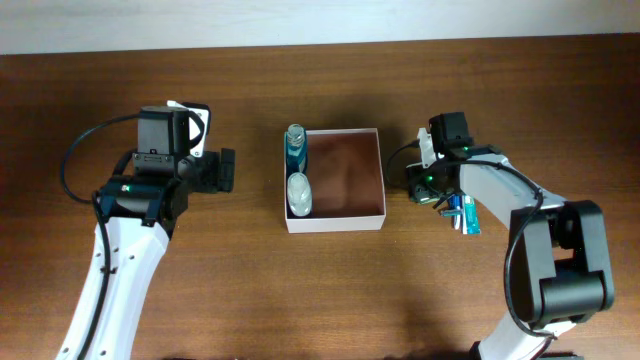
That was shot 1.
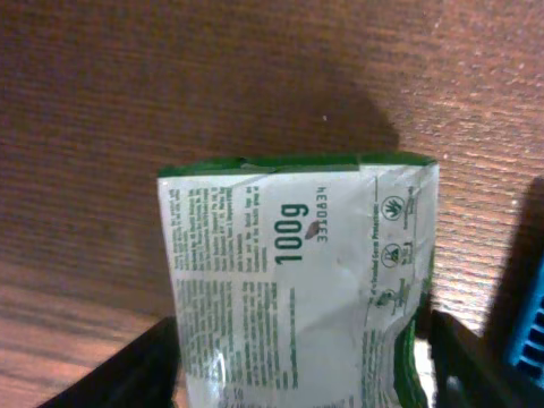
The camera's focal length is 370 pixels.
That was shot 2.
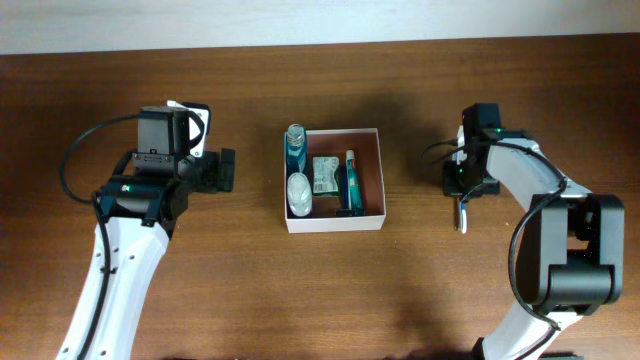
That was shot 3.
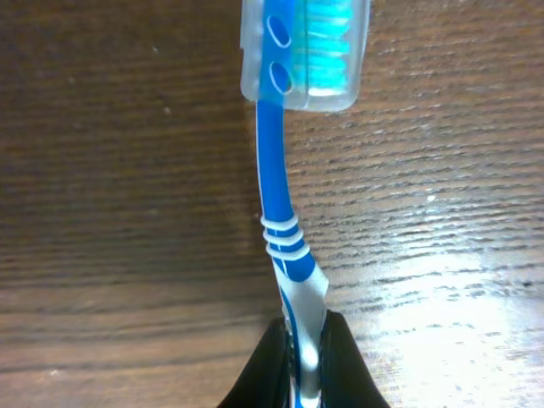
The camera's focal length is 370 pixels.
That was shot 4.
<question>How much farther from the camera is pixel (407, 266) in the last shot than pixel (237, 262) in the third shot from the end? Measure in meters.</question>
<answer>0.033 m</answer>
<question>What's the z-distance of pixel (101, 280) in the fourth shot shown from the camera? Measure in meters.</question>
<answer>0.103 m</answer>
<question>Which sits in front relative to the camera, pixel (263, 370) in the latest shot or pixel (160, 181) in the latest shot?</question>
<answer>pixel (263, 370) in the latest shot</answer>
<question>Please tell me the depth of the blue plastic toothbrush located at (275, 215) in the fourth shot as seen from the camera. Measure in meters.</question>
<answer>0.083 m</answer>
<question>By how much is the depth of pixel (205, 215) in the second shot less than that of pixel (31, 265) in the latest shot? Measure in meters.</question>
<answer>0.032 m</answer>
